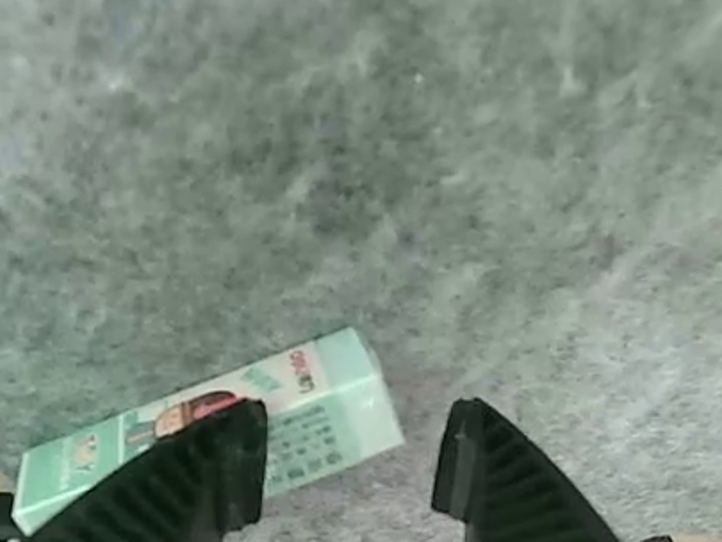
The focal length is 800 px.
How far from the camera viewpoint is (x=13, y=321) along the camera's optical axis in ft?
0.355

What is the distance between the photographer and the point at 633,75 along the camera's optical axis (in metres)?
0.116

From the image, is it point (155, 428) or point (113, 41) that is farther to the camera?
point (155, 428)

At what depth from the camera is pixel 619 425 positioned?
172 millimetres

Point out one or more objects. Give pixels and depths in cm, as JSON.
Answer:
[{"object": "green-and-white eraser", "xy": [325, 393], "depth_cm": 11.7}]

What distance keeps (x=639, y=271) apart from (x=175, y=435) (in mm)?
83

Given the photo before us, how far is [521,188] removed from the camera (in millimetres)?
122

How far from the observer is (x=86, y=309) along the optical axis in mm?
111

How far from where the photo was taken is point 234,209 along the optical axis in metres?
0.109

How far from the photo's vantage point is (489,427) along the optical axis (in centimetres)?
12.4

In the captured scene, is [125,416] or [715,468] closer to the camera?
[125,416]

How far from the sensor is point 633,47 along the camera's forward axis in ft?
0.371

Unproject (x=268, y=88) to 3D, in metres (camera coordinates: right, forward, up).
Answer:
(-0.011, 0.099, 0.023)

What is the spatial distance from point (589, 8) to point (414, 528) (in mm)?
112

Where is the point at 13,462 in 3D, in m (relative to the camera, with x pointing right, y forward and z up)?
(-0.055, 0.125, -0.031)

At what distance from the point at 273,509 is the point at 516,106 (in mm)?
88

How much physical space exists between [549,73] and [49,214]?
6.9 cm

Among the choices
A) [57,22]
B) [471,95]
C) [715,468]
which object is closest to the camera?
[57,22]
